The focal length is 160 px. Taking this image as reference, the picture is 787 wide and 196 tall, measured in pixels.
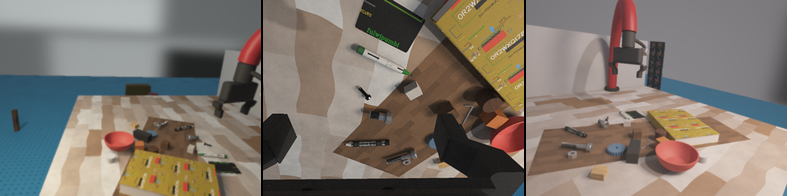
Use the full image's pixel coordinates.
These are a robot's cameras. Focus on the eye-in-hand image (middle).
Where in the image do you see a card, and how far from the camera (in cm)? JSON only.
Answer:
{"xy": [389, 23], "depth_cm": 22.8}

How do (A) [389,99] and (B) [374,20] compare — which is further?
(A) [389,99]

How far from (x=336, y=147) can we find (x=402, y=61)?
26.4 centimetres

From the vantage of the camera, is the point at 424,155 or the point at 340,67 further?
the point at 424,155

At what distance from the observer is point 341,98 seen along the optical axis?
301 millimetres

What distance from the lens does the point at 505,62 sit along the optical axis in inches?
9.64

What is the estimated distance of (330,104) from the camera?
308 millimetres

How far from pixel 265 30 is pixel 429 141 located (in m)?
0.36

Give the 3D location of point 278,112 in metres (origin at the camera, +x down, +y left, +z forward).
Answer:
(0.028, 0.222, 0.311)

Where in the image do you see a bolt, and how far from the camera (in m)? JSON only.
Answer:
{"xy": [364, 94], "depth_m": 0.290}

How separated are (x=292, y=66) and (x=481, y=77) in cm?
32.5

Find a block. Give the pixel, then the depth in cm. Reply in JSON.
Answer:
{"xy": [412, 91], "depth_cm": 27.7}

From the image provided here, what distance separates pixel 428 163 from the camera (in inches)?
18.00

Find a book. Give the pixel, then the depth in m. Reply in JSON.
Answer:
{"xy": [509, 44], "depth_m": 0.228}

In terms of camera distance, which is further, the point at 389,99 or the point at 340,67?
the point at 389,99

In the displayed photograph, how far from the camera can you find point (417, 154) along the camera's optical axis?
0.43m

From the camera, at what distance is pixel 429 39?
0.25 metres

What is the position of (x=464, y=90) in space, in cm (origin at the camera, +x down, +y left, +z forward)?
(-1.4, -13.4, 31.0)

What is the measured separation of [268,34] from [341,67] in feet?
0.35

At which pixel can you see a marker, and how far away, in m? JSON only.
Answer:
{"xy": [381, 60], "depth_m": 0.249}

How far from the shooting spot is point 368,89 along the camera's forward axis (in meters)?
0.29

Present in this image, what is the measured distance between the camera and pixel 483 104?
0.959ft
